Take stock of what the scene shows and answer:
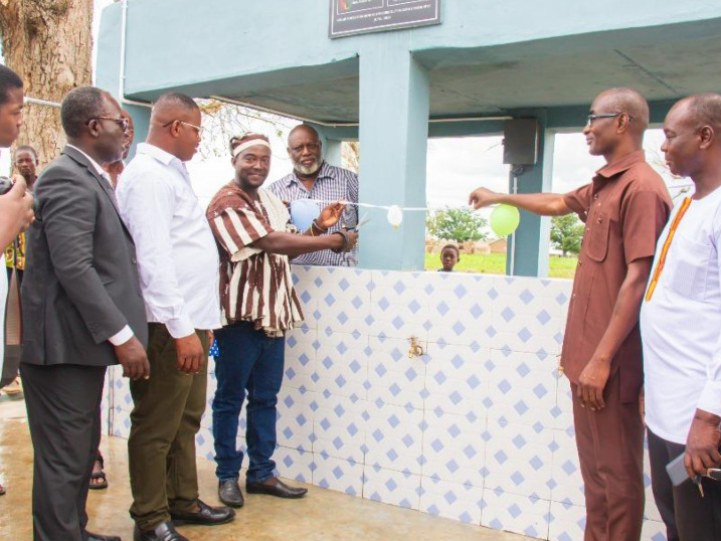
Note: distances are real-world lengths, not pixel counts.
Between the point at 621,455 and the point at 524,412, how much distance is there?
0.89m

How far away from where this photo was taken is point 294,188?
5050 mm

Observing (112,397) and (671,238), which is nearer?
(671,238)

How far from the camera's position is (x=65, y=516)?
2.88 meters

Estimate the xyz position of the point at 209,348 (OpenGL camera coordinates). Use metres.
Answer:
(-0.81, -0.42, -3.74)

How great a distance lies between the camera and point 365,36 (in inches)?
165

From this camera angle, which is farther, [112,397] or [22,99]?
[112,397]

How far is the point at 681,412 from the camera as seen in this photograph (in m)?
2.33

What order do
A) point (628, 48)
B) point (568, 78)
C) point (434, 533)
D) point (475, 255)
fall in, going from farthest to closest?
point (475, 255), point (568, 78), point (628, 48), point (434, 533)

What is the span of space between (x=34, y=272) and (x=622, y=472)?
2.51 m

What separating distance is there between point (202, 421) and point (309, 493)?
101 cm

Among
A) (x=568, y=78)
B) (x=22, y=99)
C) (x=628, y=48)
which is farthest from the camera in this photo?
(x=568, y=78)

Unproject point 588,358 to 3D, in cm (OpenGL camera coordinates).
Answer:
(92, -35, -276)

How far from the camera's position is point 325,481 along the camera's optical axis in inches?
166

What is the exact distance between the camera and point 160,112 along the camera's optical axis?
338 centimetres

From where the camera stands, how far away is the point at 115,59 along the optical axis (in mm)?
5610

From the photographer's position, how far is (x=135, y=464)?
3365mm

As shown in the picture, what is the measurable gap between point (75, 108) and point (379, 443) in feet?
7.89

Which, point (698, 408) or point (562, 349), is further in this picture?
point (562, 349)

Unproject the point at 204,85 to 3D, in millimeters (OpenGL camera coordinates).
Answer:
(-1168, 1384, -5204)

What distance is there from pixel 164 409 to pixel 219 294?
2.47 ft

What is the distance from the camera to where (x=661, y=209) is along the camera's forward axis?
262 cm

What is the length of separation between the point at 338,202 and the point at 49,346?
1.85 metres
